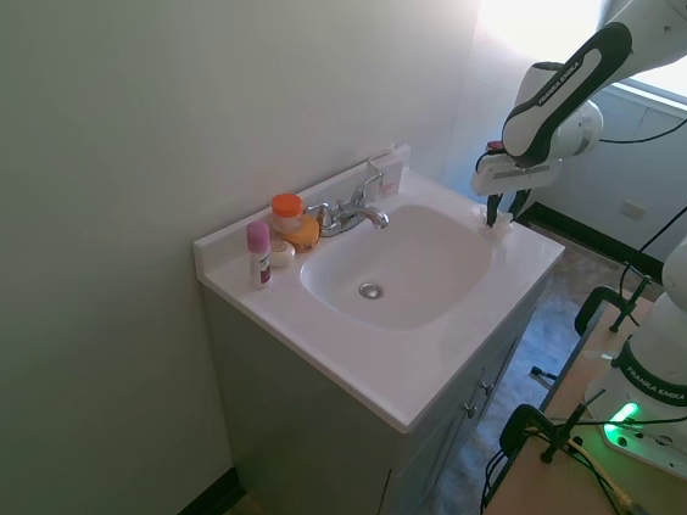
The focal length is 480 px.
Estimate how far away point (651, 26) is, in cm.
61.5
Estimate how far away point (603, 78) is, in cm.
66.4
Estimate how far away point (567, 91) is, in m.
0.70
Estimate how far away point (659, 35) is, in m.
0.61
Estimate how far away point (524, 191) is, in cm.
102.9
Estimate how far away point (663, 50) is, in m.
0.63
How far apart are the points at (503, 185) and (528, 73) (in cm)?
21.5
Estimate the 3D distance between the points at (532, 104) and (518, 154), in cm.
7.9
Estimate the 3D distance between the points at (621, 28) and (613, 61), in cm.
4.0
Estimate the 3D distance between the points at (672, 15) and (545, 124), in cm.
20.4
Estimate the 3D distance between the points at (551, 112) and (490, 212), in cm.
32.7
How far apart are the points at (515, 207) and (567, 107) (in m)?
0.36
